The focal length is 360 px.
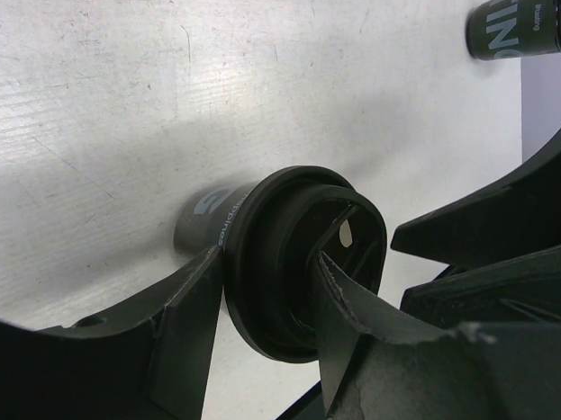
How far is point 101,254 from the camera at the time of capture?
0.193 meters

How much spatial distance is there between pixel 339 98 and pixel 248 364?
22.8cm

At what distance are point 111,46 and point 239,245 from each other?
0.135 metres

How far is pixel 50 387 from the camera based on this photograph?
0.044m

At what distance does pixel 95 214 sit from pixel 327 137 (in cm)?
18.7

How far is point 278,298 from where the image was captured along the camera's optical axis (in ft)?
0.436

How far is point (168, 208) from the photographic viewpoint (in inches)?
8.49

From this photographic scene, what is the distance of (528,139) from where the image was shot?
63.9 centimetres

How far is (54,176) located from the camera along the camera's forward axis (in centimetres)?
17.6

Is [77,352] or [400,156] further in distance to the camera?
[400,156]

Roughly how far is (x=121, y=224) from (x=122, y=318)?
13.6 cm

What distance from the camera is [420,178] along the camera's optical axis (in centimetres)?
39.6

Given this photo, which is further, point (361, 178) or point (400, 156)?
point (400, 156)

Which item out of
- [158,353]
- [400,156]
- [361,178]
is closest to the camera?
[158,353]

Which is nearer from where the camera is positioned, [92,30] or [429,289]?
[429,289]

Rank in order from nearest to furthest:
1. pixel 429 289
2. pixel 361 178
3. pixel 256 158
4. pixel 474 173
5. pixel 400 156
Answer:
pixel 429 289, pixel 256 158, pixel 361 178, pixel 400 156, pixel 474 173

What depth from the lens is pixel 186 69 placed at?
0.215 meters

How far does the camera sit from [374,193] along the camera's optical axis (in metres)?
0.345

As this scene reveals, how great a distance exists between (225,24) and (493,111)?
17.33 inches

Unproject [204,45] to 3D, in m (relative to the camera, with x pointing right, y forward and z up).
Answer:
(-0.047, 0.221, 0.103)

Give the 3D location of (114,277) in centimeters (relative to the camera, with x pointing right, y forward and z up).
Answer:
(-9.4, 19.9, -3.8)

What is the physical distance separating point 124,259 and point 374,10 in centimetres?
29.7

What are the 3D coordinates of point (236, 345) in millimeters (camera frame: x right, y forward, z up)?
(-32, 257, -100)
